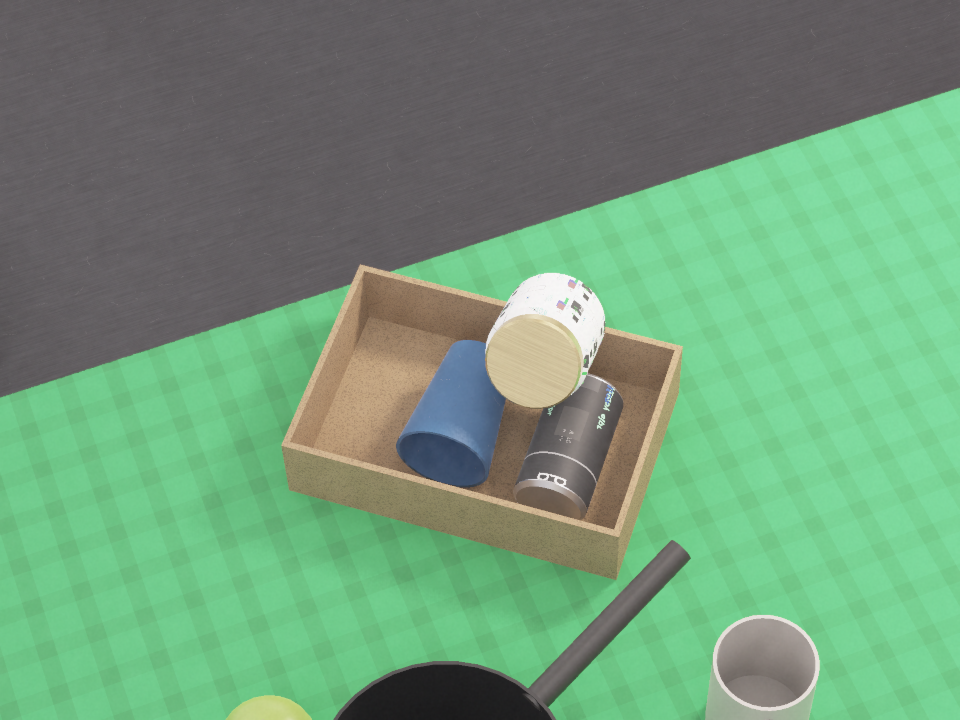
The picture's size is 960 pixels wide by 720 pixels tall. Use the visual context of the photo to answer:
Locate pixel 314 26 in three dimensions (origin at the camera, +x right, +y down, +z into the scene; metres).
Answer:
(-0.252, -0.508, 3.615)

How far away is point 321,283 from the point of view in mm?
3347

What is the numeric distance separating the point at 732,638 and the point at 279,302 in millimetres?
1539

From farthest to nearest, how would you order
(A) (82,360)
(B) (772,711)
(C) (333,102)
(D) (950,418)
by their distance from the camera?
1. (C) (333,102)
2. (A) (82,360)
3. (D) (950,418)
4. (B) (772,711)

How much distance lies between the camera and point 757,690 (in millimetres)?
1966

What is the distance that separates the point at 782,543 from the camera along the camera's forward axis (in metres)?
2.047

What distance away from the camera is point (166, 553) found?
205.6 cm

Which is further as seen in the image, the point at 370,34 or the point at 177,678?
the point at 370,34

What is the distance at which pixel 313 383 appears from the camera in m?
2.060

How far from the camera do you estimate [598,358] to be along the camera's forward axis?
6.957ft

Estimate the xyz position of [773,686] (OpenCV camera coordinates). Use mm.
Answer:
(244, 271, 1968)

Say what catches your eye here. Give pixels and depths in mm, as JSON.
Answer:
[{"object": "can", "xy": [570, 450], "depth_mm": 2025}]

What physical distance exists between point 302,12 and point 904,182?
5.149ft

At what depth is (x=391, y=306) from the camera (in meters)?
2.159

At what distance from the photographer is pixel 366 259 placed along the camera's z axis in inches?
132.61

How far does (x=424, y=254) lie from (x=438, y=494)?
1.389 metres

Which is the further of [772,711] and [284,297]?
[284,297]

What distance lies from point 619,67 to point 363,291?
1495 millimetres
